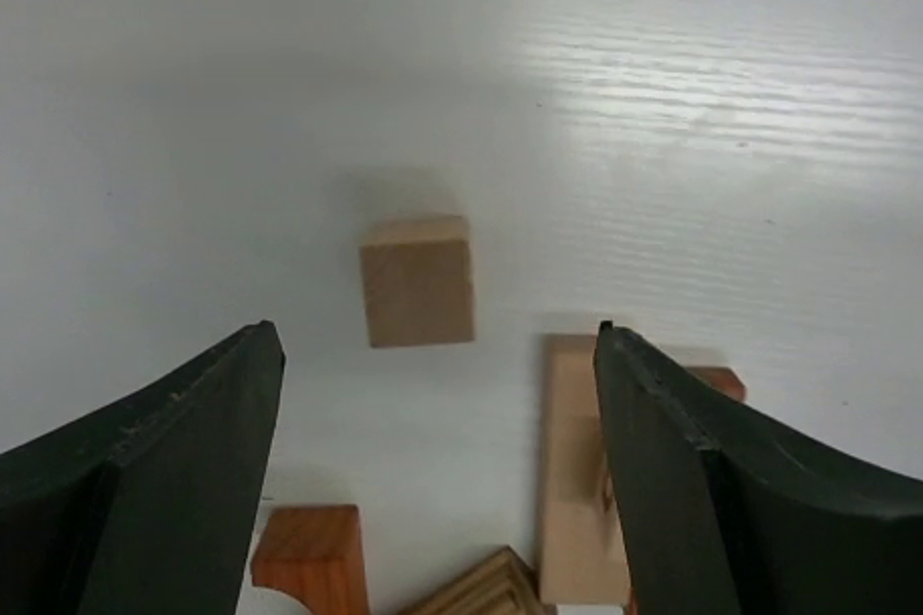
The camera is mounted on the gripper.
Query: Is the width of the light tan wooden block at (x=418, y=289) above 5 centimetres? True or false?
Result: False.
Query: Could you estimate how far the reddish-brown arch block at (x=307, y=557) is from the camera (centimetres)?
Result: 24.0 centimetres.
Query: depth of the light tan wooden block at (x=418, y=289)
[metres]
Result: 0.217 metres.
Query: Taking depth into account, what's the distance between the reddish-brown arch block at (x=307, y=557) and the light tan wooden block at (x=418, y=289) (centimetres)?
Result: 9.3 centimetres.
